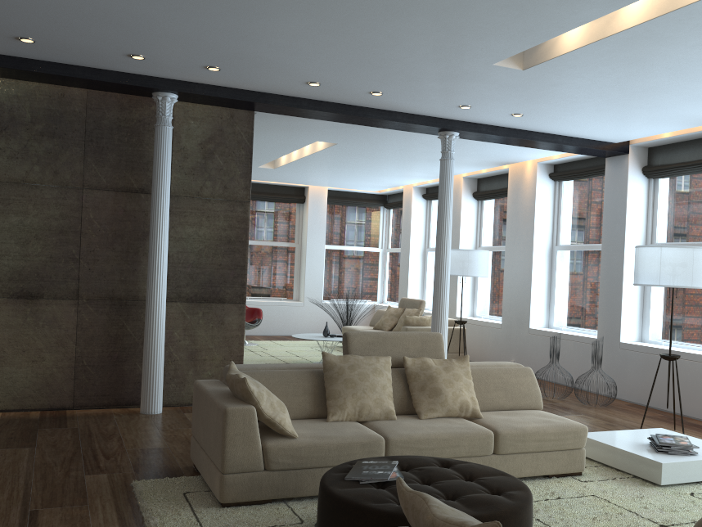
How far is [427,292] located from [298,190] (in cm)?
340

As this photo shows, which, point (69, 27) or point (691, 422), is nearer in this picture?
point (69, 27)

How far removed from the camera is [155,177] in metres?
6.61

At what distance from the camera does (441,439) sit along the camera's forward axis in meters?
4.55

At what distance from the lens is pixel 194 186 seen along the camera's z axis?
7.02 metres

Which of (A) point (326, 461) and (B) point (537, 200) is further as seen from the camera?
(B) point (537, 200)

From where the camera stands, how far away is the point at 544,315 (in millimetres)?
10190

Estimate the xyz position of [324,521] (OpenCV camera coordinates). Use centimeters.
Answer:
(-12, 120, 337)

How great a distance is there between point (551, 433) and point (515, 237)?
19.5ft

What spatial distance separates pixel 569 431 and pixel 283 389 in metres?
1.98

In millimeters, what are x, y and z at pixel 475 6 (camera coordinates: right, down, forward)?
(747, -1540, 4343)

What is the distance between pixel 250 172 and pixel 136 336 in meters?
1.92

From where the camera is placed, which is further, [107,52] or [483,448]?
[107,52]

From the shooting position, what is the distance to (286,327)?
47.4ft

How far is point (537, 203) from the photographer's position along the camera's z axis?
10.1 meters

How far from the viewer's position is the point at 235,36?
17.0ft

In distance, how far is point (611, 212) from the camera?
8.68 meters

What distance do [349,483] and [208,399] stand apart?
132 cm

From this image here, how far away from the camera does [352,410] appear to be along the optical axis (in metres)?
4.75

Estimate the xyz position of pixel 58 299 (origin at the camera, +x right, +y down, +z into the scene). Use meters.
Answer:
(-2.62, 0.32, 6.58)

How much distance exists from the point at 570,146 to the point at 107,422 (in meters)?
5.63

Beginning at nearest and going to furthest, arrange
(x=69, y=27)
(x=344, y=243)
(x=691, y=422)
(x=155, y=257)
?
(x=69, y=27) < (x=155, y=257) < (x=691, y=422) < (x=344, y=243)

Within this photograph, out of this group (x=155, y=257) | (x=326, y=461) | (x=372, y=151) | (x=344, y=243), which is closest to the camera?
(x=326, y=461)
